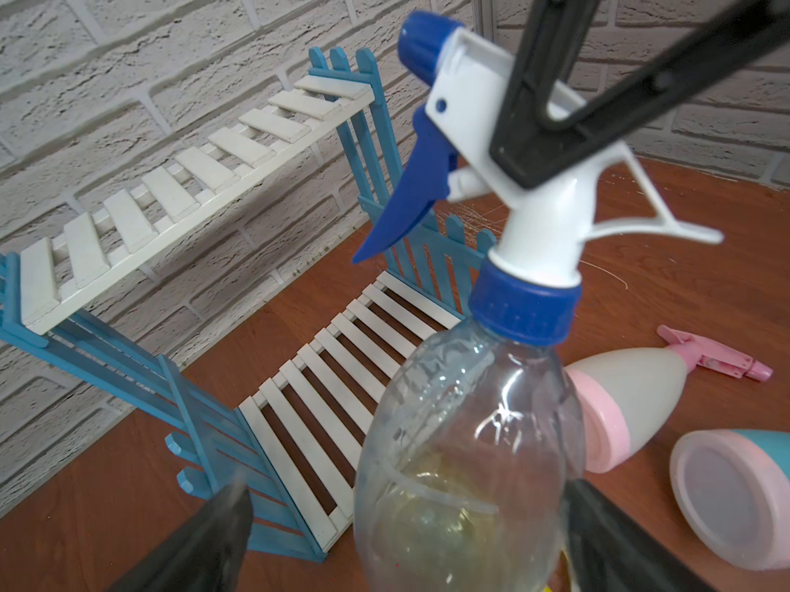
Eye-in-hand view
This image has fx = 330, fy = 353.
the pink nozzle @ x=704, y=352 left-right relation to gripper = right
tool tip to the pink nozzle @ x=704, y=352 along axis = 21.5 centimeters
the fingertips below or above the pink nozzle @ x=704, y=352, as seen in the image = below
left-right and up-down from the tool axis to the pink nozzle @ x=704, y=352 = right 29.6 centimeters and down 10.1 centimeters
